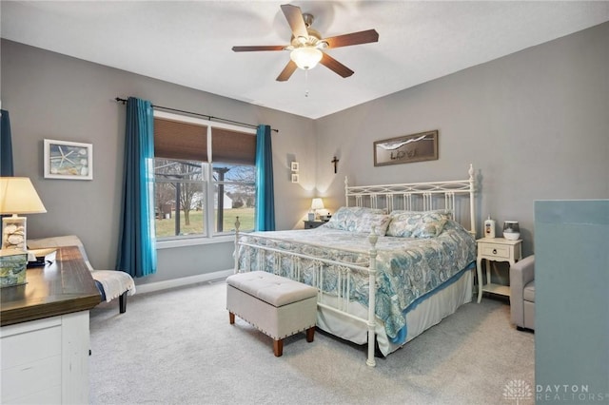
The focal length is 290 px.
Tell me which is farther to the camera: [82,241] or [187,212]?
[187,212]

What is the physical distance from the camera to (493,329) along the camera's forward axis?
8.80 ft

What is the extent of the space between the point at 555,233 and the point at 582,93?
3.00 meters

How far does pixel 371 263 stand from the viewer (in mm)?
2082

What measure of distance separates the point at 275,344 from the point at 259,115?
3.81 metres

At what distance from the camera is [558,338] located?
101 centimetres

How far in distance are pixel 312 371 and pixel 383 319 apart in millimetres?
619

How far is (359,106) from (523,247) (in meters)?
3.16

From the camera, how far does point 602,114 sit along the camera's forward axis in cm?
279

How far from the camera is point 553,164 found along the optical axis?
10.1 ft

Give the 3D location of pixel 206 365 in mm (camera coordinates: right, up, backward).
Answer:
(-720, -1204, -2135)

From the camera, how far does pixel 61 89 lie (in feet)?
10.7

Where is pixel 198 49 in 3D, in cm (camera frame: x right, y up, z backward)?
(-116, 167, -316)

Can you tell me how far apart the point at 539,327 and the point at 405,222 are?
2448 mm

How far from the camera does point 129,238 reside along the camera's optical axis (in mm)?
3551

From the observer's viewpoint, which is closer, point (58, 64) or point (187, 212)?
point (58, 64)

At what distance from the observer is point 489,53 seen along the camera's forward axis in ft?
10.9

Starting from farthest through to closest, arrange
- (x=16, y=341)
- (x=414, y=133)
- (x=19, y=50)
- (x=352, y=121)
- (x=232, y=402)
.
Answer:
(x=352, y=121)
(x=414, y=133)
(x=19, y=50)
(x=232, y=402)
(x=16, y=341)

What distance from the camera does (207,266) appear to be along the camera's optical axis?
174 inches

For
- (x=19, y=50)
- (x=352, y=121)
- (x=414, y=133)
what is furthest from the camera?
(x=352, y=121)

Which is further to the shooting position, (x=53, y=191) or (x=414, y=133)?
(x=414, y=133)

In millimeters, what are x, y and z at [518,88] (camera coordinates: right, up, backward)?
(2452, 1305, -3320)

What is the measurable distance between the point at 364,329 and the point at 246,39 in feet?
9.65
